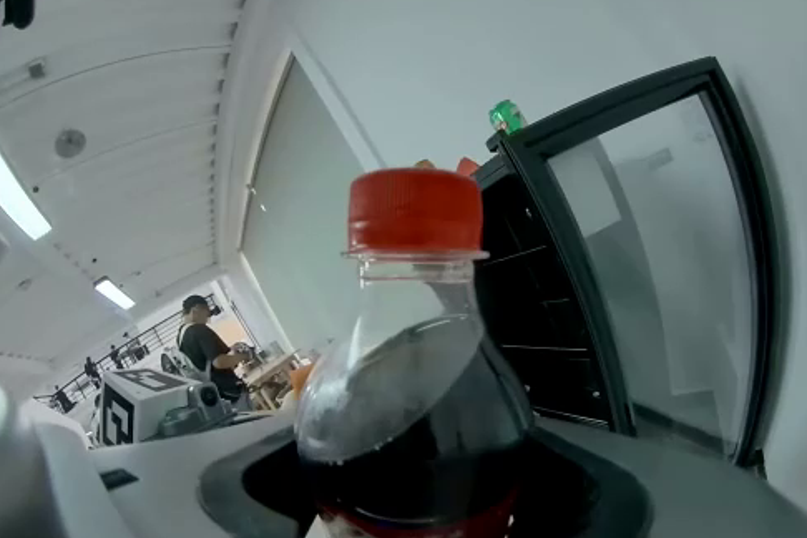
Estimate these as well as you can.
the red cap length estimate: 4.5cm.
